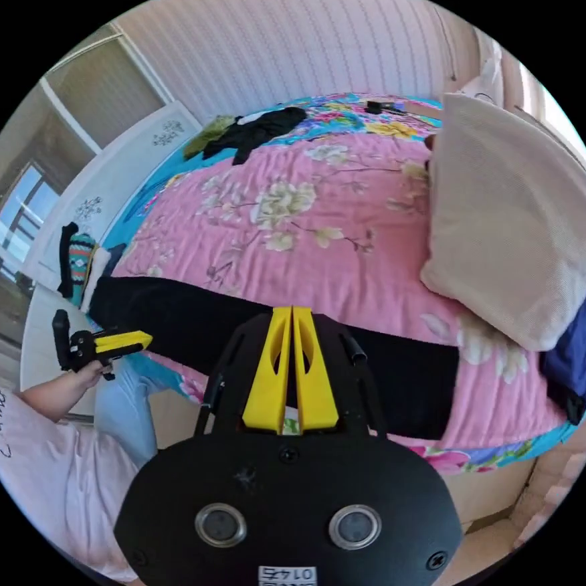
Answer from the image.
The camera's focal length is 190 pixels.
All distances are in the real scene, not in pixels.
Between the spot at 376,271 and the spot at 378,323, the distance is 9.7 cm.
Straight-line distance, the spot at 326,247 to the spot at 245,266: 18.1 cm.
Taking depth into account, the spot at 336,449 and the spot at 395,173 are 59.8 cm apart.
